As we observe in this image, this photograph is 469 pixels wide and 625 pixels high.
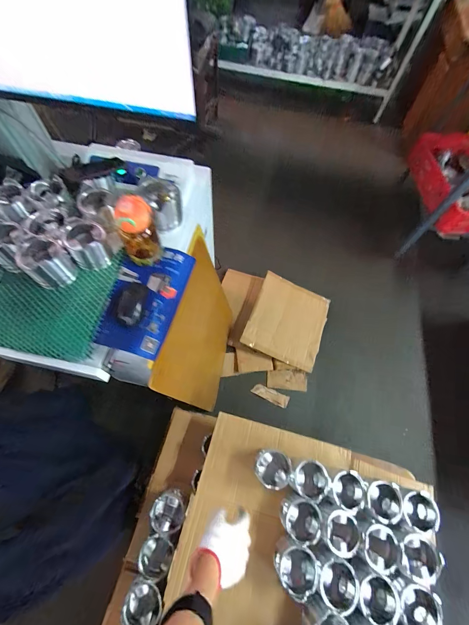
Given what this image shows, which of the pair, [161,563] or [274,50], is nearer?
[161,563]

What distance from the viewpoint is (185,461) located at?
0.865 m

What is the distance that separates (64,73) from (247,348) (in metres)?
1.133

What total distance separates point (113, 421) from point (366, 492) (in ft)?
3.126

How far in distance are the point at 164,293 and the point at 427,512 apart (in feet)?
2.967

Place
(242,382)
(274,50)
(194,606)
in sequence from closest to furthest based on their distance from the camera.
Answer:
(194,606) < (242,382) < (274,50)

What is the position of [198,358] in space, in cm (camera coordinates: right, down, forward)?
(-18.9, 24.0, 135.0)

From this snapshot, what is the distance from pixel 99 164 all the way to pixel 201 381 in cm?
101.0

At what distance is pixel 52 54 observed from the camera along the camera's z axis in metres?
0.499

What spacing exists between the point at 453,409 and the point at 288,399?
4.037ft

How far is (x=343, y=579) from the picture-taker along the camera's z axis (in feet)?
2.035

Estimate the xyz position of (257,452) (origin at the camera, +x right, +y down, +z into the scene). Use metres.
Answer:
(0.068, 0.423, 0.773)

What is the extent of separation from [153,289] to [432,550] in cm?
94.0

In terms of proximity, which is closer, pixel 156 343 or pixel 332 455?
pixel 156 343

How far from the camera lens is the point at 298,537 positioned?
0.648 m

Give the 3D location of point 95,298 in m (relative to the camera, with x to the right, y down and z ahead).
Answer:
(-0.335, -0.033, 0.620)

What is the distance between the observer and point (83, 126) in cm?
107.3

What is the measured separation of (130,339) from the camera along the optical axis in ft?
1.928

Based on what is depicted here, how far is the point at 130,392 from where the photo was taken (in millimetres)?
1170

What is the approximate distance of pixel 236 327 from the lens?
138.0cm

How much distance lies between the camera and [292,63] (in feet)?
6.939

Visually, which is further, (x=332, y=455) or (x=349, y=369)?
(x=349, y=369)

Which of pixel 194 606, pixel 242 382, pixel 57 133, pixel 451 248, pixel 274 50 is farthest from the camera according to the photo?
pixel 274 50
